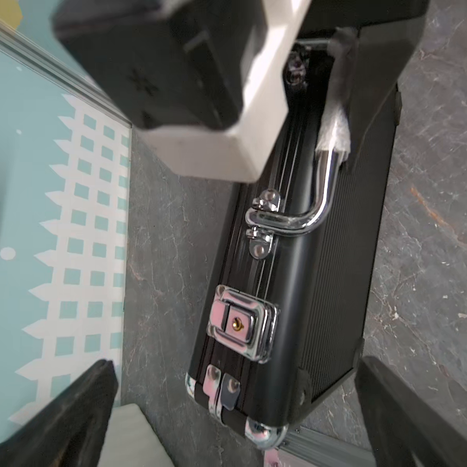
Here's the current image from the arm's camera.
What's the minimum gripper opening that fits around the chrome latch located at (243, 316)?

about 36 mm

